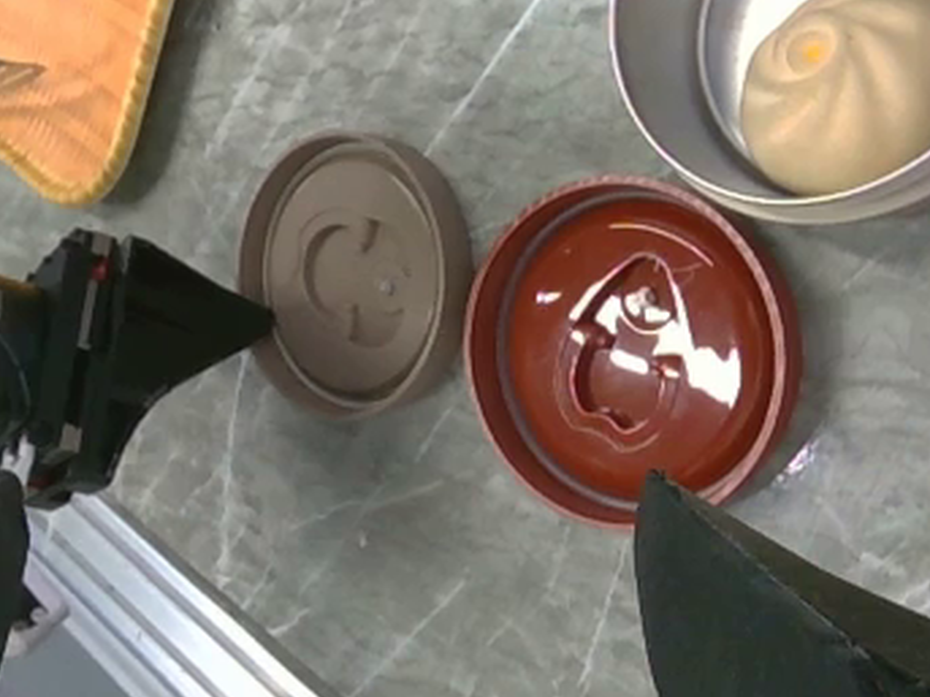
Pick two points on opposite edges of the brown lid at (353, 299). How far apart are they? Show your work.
True size ≈ 11.4 cm
Opposite edges: (353, 134), (353, 413)
Size in the image = 413 - 134 = 279 px
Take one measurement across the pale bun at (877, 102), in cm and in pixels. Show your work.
True size ≈ 4.9 cm
Opposite edges: (793, 10), (923, 152)
Size in the image = sqrt((923 - 793)^2 + (152 - 10)^2) = 193 px
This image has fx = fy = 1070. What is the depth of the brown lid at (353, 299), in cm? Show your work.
Distance = focal length * true size / size in the image = 1070 * 11.4 / 279 = 43.7 cm
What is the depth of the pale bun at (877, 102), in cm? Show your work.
Distance = focal length * true size / size in the image = 1070 * 4.9 / 193 = 27.2 cm
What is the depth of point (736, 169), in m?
0.306
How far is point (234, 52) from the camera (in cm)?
48.9
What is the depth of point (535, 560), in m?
0.400
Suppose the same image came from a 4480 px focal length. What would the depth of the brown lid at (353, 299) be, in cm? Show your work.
Distance = focal length * true size / size in the image = 4480 * 11.4 / 279 = 183.1 cm
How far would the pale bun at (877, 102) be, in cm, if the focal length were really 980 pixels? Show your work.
Distance = focal length * true size / size in the image = 980 * 4.9 / 193 = 24.9 cm
